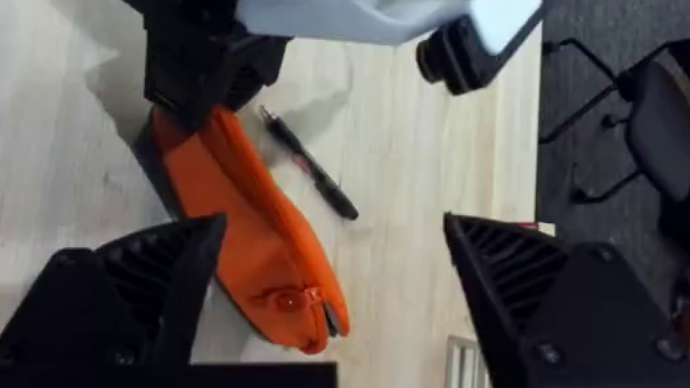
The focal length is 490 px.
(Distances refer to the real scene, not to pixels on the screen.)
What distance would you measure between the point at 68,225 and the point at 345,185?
0.246 metres

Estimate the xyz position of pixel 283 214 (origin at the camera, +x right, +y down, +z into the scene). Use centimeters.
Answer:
(-4.3, 1.4, 33.7)

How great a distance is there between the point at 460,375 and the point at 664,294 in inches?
105.47

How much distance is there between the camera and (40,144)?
13.41 inches

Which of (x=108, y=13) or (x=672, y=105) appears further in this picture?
(x=672, y=105)

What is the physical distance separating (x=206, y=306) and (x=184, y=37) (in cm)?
23.9

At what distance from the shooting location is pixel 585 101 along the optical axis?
7.649 ft

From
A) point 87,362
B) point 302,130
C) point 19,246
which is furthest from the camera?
point 302,130

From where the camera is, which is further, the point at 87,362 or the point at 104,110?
the point at 104,110

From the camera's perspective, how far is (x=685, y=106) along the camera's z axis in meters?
1.970

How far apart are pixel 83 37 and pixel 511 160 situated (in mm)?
506

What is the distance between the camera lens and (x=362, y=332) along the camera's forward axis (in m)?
0.492

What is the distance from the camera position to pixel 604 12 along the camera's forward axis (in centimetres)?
256.6

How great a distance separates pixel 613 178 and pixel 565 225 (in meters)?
0.490

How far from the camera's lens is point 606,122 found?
242.0cm

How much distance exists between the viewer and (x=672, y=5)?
9.977ft

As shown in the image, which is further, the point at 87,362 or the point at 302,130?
the point at 302,130

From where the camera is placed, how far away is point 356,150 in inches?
19.62

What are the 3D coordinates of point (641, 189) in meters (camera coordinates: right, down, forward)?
(1.555, -0.026, 2.597)

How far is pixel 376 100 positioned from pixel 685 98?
1.992 metres

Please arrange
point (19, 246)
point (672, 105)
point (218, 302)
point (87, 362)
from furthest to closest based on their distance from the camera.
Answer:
point (672, 105)
point (218, 302)
point (19, 246)
point (87, 362)

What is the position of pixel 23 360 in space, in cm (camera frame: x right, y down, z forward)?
(-7.1, 3.7, 10.6)

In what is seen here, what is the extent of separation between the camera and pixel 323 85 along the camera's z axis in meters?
0.478
